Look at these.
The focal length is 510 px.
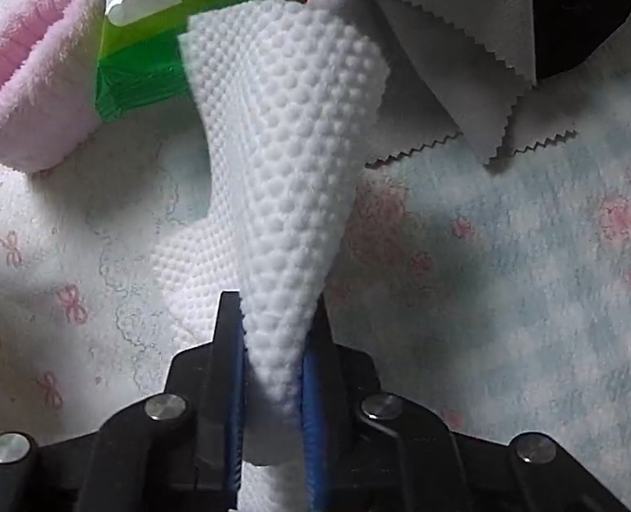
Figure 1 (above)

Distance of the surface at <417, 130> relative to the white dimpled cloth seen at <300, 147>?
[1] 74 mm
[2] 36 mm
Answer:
[1]
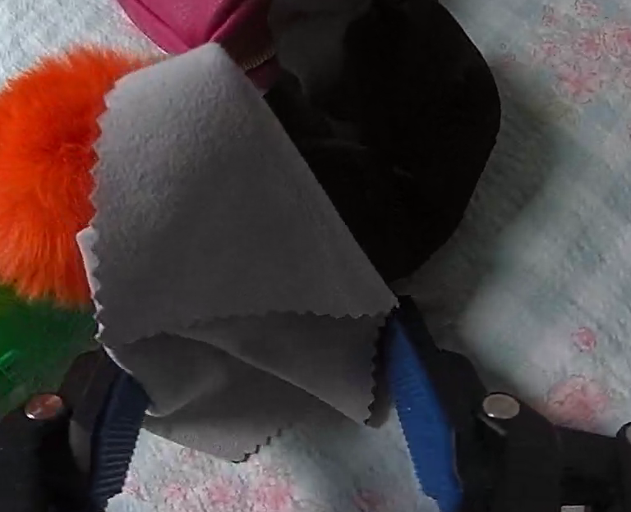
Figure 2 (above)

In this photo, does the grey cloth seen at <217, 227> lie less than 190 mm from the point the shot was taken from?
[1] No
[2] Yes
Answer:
[2]
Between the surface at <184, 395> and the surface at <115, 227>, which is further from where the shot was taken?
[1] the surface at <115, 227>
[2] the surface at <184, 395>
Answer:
[2]
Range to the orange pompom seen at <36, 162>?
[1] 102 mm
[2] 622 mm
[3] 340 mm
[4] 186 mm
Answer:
[1]
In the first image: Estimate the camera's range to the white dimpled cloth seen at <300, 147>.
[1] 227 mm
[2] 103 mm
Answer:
[2]
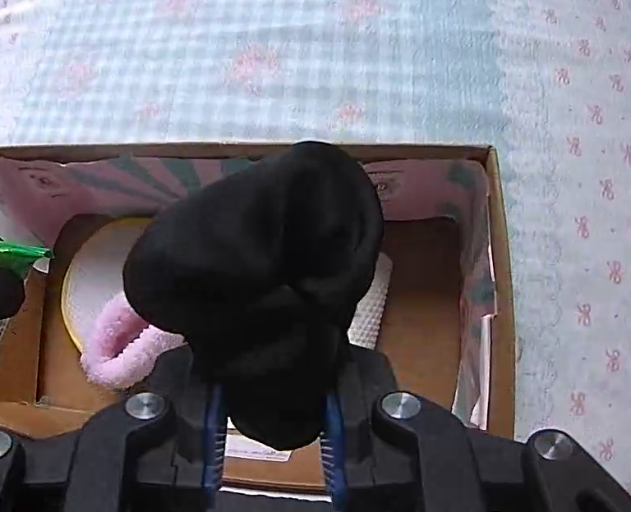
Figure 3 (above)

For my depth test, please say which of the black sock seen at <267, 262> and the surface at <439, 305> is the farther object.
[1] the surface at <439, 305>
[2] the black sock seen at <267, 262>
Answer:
[1]
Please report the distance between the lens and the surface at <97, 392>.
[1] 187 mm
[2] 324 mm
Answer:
[2]
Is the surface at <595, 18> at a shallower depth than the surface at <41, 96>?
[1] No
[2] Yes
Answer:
[2]
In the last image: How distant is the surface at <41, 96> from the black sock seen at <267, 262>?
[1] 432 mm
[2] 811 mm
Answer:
[1]
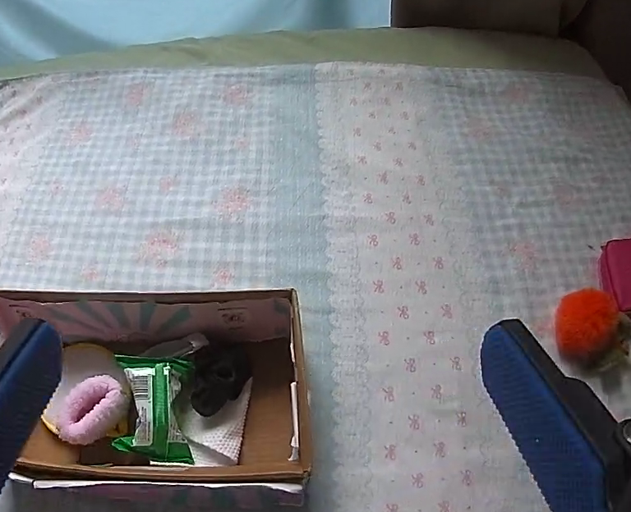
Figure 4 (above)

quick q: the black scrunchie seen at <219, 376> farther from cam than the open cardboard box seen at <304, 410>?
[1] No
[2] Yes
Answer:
[2]
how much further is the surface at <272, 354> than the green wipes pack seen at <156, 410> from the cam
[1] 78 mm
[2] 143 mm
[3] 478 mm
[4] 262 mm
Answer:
[1]
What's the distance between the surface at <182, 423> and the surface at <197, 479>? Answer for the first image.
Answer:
10 mm
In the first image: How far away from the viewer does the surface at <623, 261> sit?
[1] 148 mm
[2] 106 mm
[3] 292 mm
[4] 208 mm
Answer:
[1]
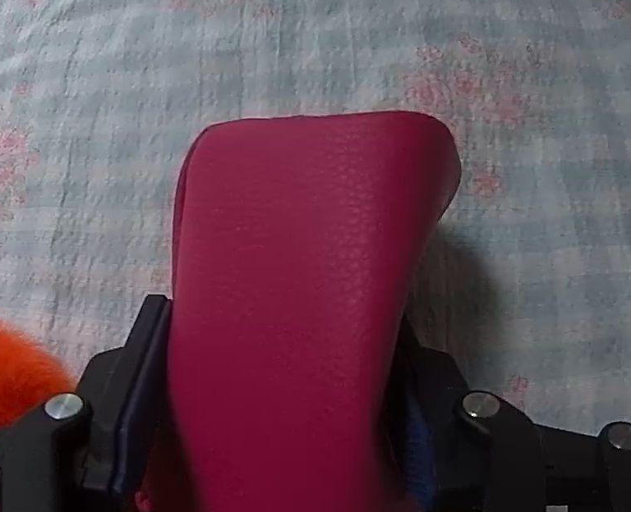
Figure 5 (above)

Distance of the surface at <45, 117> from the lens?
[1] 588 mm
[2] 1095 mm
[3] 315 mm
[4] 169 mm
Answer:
[4]
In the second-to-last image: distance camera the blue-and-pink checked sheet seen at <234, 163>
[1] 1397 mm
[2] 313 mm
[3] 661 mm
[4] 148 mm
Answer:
[3]
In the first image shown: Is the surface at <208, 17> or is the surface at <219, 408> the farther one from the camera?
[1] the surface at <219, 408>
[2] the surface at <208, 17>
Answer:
[2]
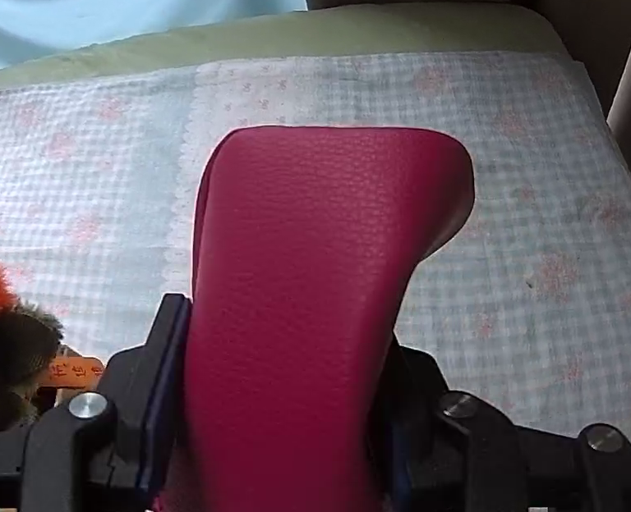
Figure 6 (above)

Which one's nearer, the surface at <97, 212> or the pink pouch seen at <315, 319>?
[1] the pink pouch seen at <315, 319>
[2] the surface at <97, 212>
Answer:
[1]
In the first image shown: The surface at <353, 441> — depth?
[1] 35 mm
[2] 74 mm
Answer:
[2]
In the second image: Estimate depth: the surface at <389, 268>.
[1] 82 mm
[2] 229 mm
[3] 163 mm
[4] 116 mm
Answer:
[4]
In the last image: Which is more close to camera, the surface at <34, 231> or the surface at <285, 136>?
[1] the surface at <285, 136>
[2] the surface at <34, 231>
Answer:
[1]
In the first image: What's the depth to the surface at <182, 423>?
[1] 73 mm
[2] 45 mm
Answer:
[1]
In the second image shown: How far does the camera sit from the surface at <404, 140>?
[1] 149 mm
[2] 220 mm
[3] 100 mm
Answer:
[3]
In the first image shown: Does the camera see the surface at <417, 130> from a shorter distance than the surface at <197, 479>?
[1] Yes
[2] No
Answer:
[2]
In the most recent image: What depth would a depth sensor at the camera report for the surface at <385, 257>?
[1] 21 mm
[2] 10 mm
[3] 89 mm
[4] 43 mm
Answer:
[3]
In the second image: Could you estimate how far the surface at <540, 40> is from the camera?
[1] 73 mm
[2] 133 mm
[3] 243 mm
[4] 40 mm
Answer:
[2]
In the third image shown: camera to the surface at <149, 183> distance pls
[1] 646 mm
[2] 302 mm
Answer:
[2]
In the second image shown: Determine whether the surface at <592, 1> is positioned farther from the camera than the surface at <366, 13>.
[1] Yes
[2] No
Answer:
[1]
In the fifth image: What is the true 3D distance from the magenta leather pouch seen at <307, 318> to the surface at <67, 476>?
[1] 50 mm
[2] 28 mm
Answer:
[1]
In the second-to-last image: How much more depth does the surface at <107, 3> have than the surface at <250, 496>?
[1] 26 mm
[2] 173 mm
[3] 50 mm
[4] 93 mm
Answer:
[4]
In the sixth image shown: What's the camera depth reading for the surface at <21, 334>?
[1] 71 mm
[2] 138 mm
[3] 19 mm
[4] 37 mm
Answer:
[2]
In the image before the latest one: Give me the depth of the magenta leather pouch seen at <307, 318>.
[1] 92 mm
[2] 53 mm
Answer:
[1]
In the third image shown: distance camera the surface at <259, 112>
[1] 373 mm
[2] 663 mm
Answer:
[1]
